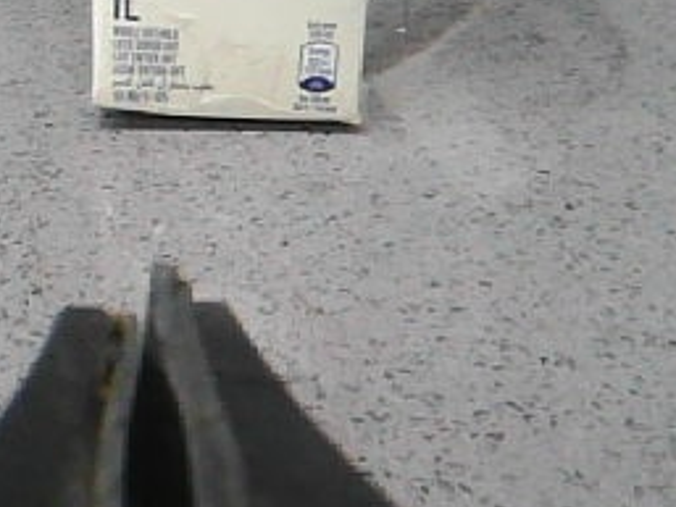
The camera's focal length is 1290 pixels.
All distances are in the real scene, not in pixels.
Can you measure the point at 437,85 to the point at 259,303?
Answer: 129 mm
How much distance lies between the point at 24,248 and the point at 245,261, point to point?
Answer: Approximately 51 mm.
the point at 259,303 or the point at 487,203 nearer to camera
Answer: The nearer one is the point at 259,303.
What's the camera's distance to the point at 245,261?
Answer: Estimated at 295 mm.
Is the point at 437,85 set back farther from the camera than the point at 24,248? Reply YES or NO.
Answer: YES
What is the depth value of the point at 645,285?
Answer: Roughly 299 mm from the viewpoint.
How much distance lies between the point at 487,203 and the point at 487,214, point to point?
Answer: roughly 6 mm
